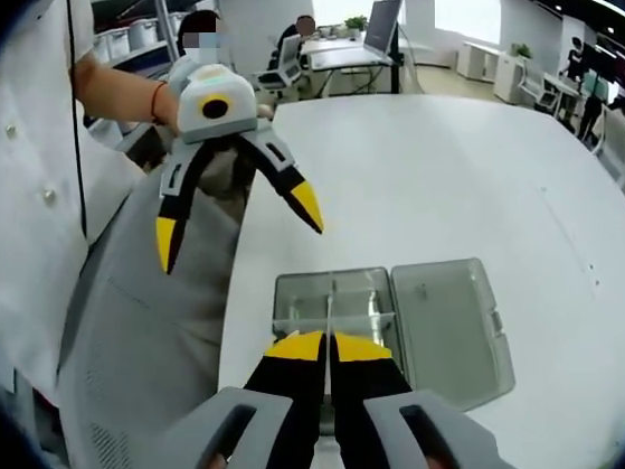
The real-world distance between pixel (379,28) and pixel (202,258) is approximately 91.9 cm.
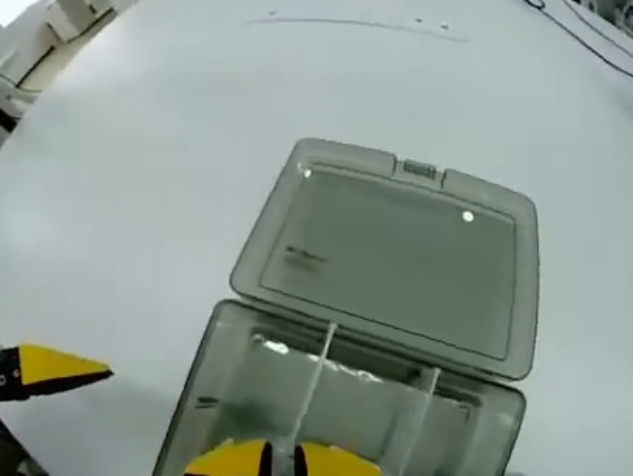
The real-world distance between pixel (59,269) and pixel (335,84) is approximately 31.5 cm.
